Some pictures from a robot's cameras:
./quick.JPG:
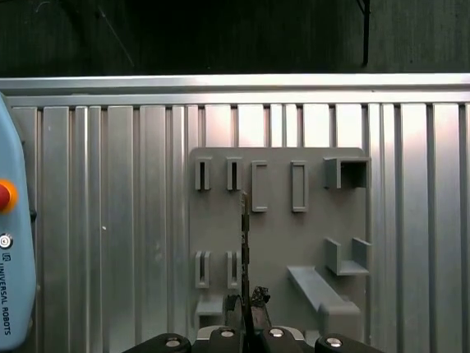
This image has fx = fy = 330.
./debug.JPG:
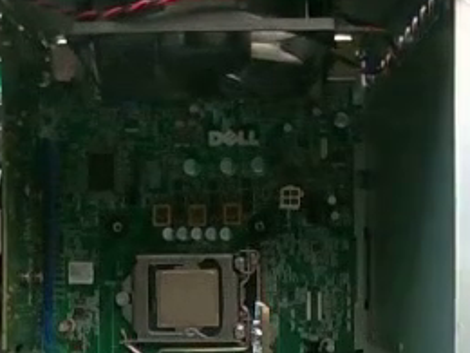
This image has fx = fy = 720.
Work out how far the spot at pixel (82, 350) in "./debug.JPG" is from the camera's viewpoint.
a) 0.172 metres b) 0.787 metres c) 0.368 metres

c

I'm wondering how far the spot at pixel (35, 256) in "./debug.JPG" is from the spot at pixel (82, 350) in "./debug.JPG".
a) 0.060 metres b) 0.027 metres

a

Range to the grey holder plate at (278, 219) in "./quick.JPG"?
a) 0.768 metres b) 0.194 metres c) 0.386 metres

c

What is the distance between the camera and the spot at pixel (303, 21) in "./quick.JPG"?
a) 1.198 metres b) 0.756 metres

a

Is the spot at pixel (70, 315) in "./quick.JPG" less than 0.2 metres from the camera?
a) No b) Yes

a

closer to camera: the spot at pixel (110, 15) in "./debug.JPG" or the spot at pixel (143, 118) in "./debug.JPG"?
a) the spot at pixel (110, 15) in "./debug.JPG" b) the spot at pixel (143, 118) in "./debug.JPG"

a

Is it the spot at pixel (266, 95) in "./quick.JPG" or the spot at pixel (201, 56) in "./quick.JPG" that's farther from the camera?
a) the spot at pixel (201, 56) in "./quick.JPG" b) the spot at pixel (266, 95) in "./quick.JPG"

a

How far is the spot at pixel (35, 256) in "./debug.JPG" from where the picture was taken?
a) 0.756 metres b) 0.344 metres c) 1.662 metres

b

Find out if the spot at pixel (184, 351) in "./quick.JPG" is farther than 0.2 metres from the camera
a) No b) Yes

a

